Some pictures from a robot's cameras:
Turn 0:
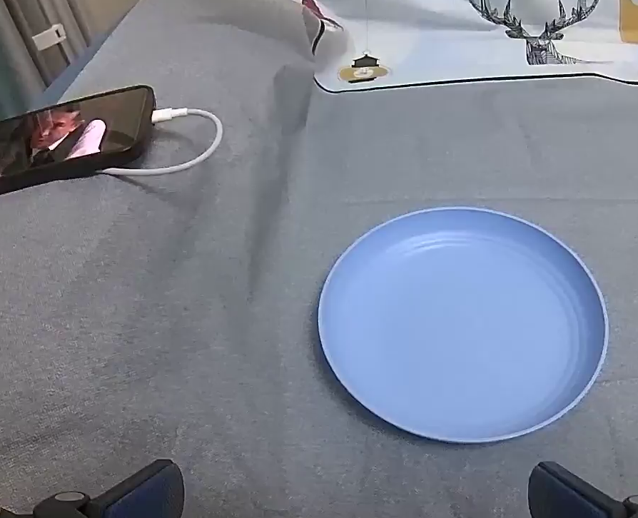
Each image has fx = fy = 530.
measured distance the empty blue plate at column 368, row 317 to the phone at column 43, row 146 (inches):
10
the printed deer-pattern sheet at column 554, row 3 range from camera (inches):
24
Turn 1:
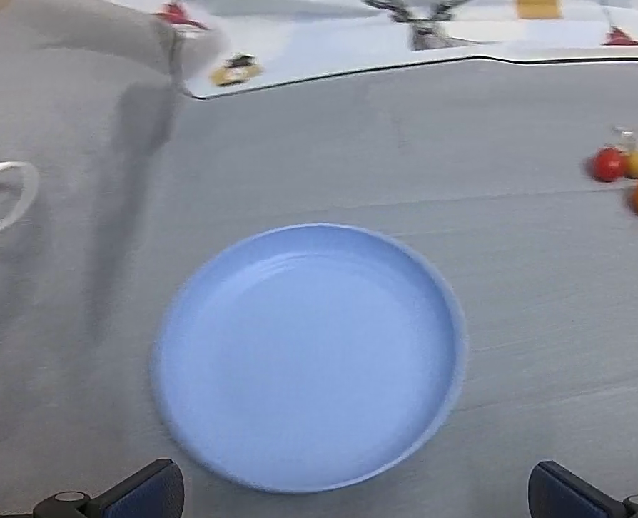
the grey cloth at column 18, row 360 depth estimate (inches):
11
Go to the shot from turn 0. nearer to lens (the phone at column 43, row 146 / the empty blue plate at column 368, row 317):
phone
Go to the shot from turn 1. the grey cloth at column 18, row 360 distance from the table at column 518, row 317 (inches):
13
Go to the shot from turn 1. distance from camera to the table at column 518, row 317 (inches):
14
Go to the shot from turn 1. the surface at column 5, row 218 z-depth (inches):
11
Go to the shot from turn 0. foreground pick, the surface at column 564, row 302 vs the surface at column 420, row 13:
surface at column 564, row 302
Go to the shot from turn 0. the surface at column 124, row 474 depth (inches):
9
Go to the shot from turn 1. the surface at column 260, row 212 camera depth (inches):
18
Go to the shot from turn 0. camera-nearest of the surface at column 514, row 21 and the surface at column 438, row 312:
surface at column 438, row 312
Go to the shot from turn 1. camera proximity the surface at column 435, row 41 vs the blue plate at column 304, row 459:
blue plate at column 304, row 459
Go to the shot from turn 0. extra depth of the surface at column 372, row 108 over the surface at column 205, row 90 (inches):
7
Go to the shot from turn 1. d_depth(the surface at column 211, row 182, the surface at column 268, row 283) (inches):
4
